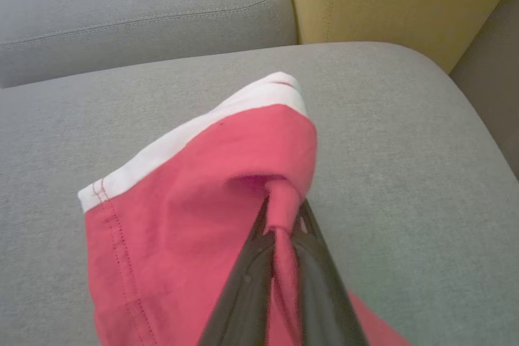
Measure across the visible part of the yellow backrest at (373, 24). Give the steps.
True span ≈ 30.0 cm
Endpoints: (298, 24), (482, 24)
Span in pixels = 482 − 298 = 184 px
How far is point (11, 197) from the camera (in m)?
0.209
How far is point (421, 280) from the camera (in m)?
0.182
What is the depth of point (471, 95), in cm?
49.4
